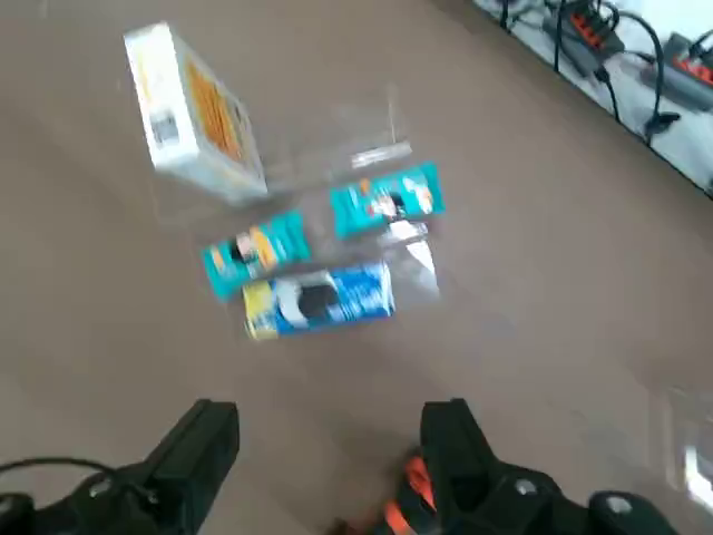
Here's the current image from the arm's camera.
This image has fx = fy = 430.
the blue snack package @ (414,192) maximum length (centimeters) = 12
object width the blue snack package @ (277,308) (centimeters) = 7
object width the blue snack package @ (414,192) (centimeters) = 5
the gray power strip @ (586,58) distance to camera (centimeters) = 55
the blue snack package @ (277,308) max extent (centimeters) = 18
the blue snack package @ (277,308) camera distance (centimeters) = 52
